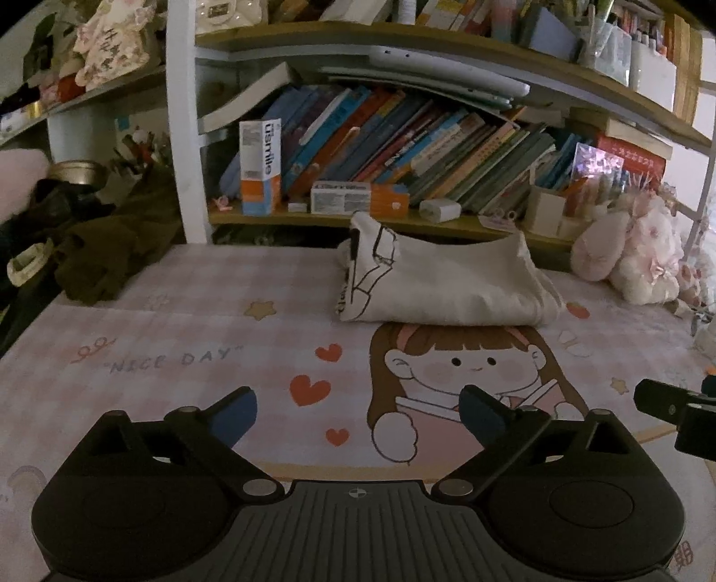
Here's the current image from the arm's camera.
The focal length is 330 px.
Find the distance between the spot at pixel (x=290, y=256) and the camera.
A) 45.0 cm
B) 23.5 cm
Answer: A) 45.0 cm
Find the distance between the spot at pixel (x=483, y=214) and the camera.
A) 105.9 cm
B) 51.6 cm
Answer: B) 51.6 cm
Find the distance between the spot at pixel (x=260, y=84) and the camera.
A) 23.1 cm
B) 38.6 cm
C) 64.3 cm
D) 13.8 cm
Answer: B) 38.6 cm
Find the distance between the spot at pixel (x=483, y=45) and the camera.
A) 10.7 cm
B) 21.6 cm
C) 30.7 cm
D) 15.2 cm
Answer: C) 30.7 cm
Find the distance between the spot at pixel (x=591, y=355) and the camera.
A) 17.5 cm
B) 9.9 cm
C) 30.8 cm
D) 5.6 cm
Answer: C) 30.8 cm
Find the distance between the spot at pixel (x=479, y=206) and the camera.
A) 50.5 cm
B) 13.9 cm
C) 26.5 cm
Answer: A) 50.5 cm
